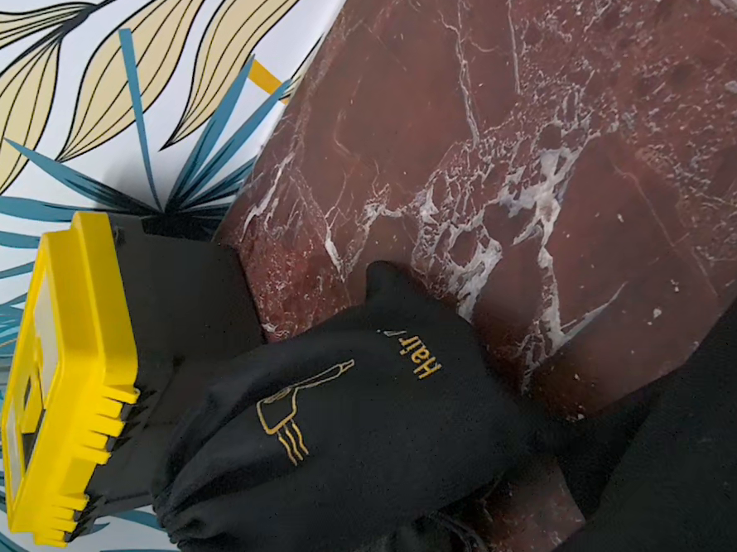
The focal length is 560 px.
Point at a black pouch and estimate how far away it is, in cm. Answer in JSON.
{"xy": [358, 424], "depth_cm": 29.1}
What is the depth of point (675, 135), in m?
0.28
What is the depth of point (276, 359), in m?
0.35
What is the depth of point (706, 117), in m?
0.27
